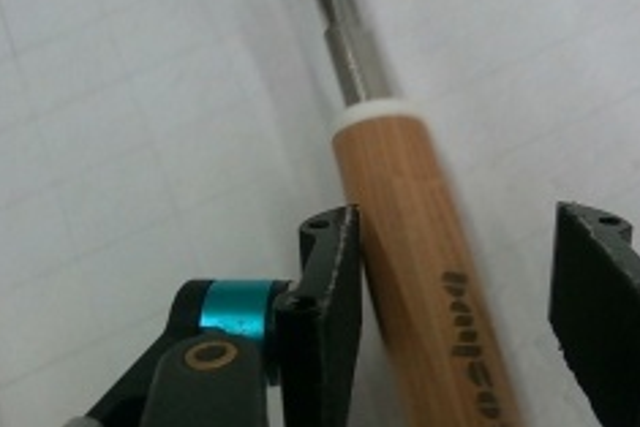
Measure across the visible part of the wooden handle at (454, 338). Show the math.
Actual size ≈ 1.5 cm
Edge pixels: (391, 356), (491, 328)
Apparent size = sqrt((491 - 391)^2 + (356 - 328)^2) = 104 px
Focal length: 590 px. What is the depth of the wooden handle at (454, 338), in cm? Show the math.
Distance from the camera = focal length * actual size / apparent size = 590 * 1.5 / 104 = 8.5 cm
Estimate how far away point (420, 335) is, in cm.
8.4
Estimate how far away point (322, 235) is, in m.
0.085
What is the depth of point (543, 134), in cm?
13.2
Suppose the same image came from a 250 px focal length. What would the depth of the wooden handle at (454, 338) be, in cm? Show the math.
Distance from the camera = focal length * actual size / apparent size = 250 * 1.5 / 104 = 3.6 cm
